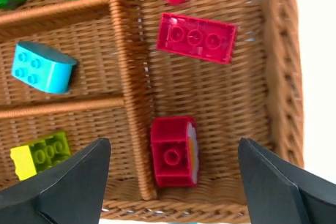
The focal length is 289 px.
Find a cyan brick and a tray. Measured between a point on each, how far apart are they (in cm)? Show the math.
Cyan brick: at (44, 67), depth ≈ 27.1 cm
Tray: at (277, 33), depth ≈ 19.4 cm
Gap across the image ≈ 19.5 cm
Depth gap = 27.1 - 19.4 = 7.7 cm
Straight-line distance = sqrt(gap across the image^2 + depth gap^2) = sqrt(19.5^2 + 7.7^2) = 21.0 cm
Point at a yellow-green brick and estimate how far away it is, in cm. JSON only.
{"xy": [43, 153], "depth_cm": 28.2}
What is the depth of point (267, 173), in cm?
10.4
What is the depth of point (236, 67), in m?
0.255
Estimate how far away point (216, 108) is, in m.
0.266
